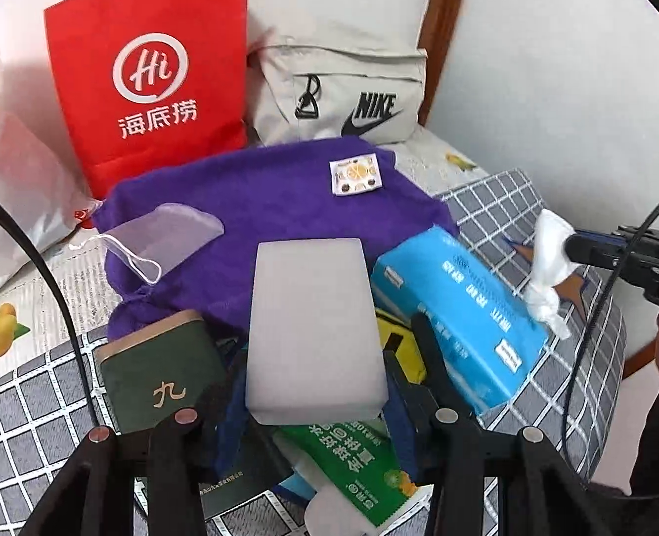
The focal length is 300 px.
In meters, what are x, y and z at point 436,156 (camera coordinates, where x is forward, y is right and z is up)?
(0.517, 0.201, 0.209)

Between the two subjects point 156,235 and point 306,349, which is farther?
point 156,235

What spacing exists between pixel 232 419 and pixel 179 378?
0.302 ft

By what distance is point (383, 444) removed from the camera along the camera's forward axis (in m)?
0.16

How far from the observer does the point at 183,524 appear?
0.04 m

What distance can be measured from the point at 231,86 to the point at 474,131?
0.59 metres

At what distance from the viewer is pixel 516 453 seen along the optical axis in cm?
5.9

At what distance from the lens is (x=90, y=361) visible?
179 millimetres

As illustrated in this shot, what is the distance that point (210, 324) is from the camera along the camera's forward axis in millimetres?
202

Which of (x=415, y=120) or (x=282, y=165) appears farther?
(x=415, y=120)

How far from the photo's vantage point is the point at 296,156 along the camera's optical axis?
1.250ft

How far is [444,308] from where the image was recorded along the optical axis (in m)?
0.22

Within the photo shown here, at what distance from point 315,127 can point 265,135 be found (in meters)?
0.07

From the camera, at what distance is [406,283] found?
0.759 feet

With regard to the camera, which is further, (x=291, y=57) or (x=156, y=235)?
(x=291, y=57)

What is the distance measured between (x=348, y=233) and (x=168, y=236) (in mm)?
185

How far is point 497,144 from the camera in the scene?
0.60 meters

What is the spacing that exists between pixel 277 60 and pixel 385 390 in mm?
408

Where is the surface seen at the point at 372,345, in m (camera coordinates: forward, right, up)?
(0.111, 0.016, -0.029)

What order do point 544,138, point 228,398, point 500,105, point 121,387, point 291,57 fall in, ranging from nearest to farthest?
point 228,398
point 121,387
point 291,57
point 544,138
point 500,105

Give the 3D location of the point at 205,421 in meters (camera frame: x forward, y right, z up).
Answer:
(0.070, -0.034, -0.042)

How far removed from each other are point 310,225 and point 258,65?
0.26 metres

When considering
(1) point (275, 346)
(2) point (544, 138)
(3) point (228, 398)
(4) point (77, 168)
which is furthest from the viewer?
(2) point (544, 138)
